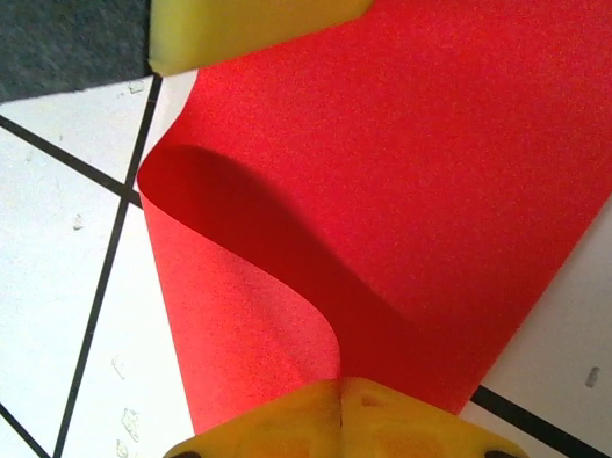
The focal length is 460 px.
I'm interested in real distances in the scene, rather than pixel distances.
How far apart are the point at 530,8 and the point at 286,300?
3.03 inches

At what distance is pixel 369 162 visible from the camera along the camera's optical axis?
0.097m

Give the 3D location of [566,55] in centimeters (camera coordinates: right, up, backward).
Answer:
(4.6, 3.1, -7.8)

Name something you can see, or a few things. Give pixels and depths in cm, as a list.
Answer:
- paper (458, 148): 8.8 cm

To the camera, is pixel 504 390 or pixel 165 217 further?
pixel 165 217

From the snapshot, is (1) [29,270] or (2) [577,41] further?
(1) [29,270]

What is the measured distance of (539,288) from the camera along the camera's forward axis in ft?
0.266

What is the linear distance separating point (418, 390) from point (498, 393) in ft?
0.051

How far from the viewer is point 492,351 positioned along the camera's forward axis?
8.5cm

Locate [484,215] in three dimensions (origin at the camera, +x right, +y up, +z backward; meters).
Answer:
(0.034, 0.003, -0.085)

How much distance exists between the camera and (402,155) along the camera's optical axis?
9.4cm

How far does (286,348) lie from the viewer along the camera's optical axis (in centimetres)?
10.6

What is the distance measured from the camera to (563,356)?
0.261 ft

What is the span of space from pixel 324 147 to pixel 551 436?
0.073 meters

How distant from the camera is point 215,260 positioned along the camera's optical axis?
0.380 ft

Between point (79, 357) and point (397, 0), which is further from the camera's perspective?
point (79, 357)

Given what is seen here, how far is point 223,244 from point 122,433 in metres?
0.073

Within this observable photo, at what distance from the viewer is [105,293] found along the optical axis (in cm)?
14.4
